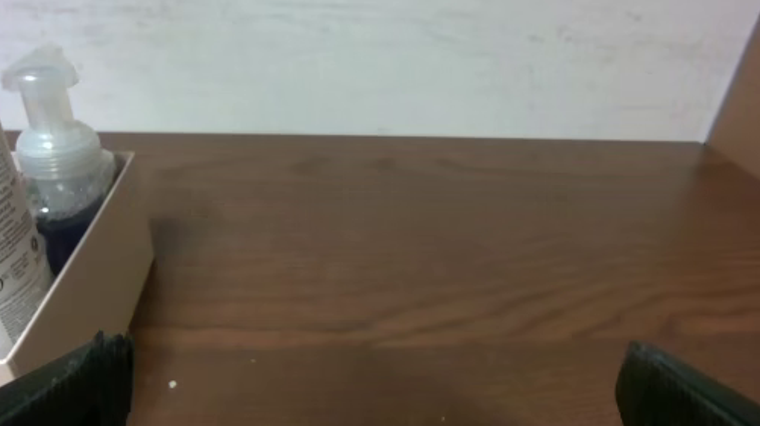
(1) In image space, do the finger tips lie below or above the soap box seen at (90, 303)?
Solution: below
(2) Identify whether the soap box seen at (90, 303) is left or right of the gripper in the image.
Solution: left
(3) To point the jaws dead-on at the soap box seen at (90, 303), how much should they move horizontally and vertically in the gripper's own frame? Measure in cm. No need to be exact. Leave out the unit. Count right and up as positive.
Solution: -15, -9
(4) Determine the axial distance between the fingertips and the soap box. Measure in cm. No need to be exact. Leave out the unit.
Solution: 14
